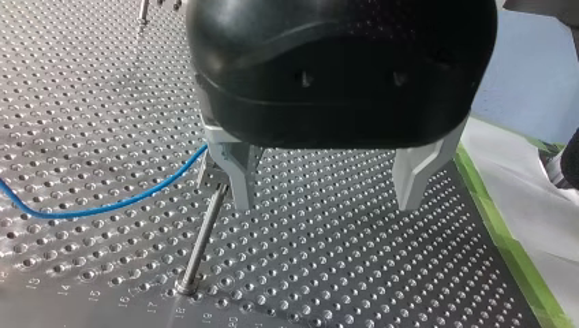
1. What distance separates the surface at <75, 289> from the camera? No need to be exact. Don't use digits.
Two hundred ninety-two millimetres.
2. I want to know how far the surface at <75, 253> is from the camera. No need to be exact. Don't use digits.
Three hundred fourteen millimetres.
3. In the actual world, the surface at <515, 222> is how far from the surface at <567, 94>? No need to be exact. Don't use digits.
Six hundred thirty-seven millimetres.
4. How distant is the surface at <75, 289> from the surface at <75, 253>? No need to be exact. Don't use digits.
Thirty-two millimetres.
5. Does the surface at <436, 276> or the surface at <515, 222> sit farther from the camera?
The surface at <515, 222>.
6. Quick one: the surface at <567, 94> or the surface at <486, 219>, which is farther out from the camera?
The surface at <567, 94>.
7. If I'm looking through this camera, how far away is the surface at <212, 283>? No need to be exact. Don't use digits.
Three hundred thirty-seven millimetres.
